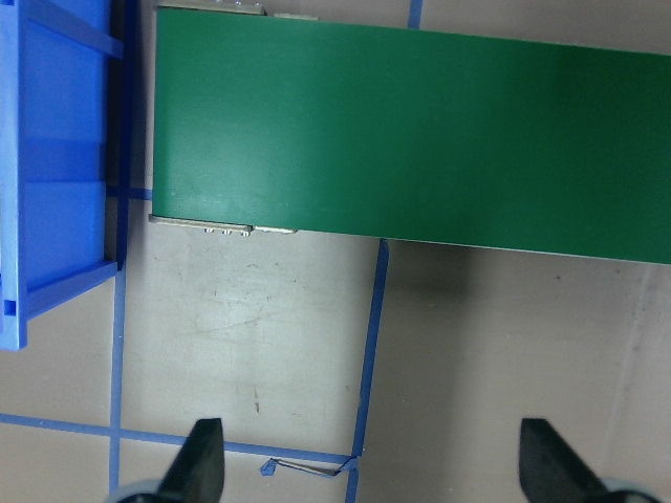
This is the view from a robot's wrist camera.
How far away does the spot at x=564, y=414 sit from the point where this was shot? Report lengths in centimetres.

46.4 centimetres

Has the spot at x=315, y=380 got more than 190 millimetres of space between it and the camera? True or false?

true

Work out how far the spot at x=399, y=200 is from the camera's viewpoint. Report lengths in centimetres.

36.4 centimetres

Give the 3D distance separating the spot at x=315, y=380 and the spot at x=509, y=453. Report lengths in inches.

8.0 inches

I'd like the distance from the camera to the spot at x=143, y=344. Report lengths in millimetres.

462 millimetres

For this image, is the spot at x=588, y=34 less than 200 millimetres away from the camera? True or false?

false

